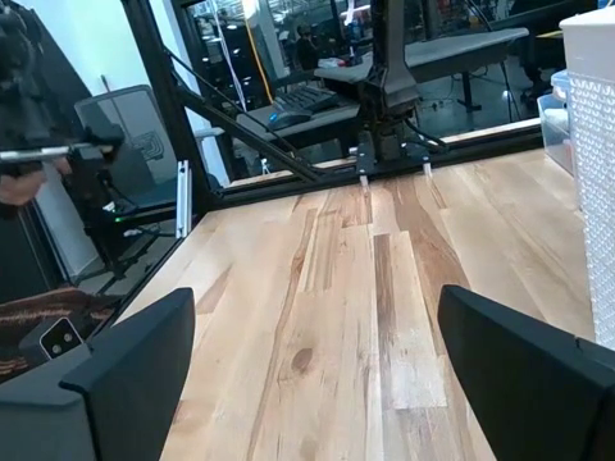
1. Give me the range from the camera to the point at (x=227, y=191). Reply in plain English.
It's about 0.847m away.
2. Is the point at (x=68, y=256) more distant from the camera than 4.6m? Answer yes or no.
no
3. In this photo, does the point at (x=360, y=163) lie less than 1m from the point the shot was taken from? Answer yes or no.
yes
